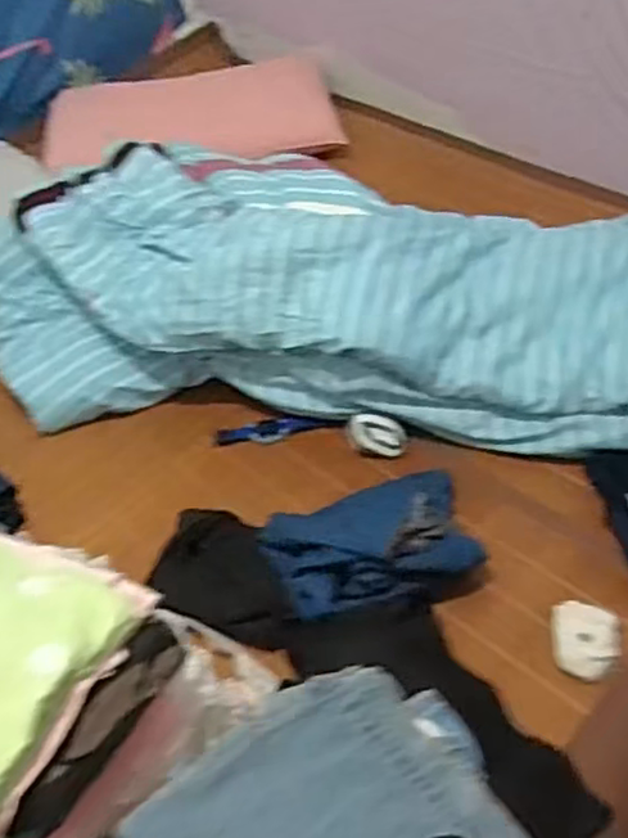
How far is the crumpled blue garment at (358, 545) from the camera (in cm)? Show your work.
Opposite edges: (290, 602), (483, 546)
True size ≈ 26.7 cm
Size in the image = √((483 - 290)² + (602 - 546)²) = 201 px
Focal length ≈ 820 px
Distance = focal length × true size / size in the image = 820 × 26.7 / 201 = 108.9 cm
